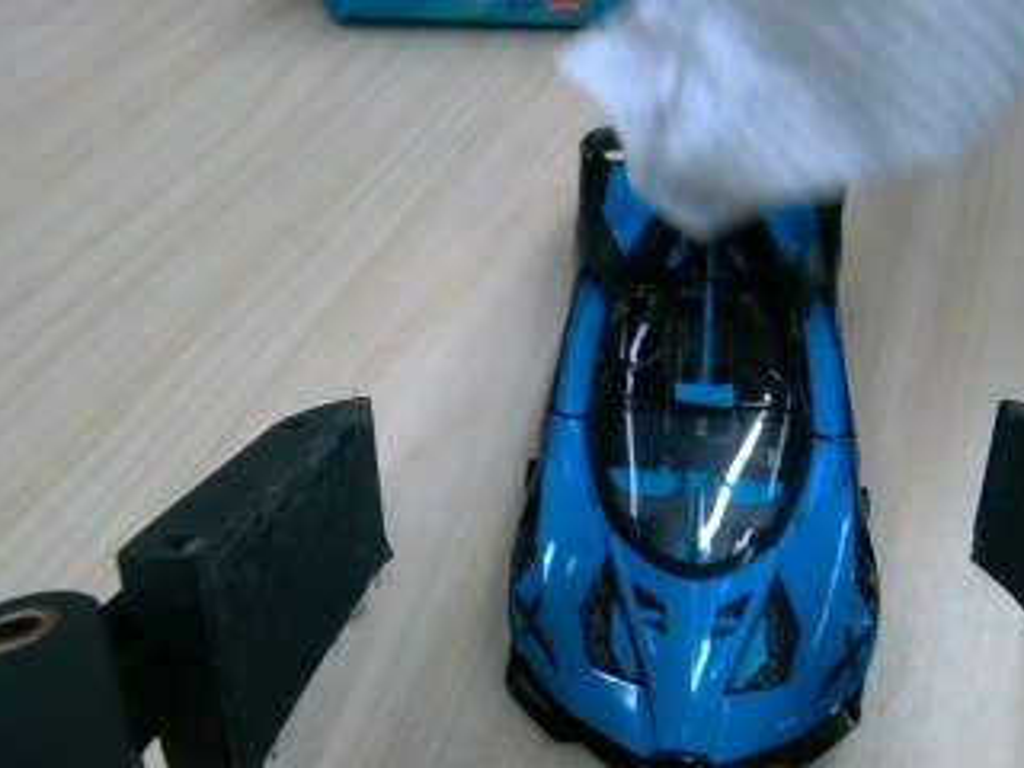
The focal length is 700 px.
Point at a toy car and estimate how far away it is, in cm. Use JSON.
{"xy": [696, 568], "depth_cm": 12.9}
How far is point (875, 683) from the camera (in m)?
0.137
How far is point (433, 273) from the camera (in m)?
0.198
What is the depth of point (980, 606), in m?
0.146
